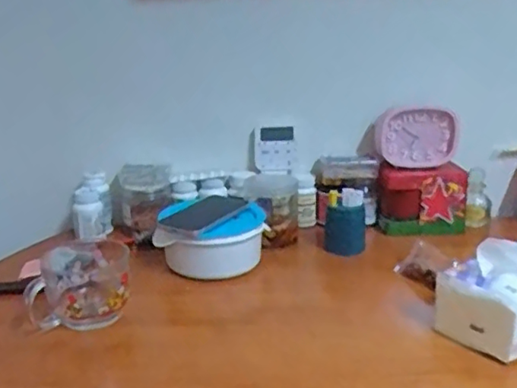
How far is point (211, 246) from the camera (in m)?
0.806
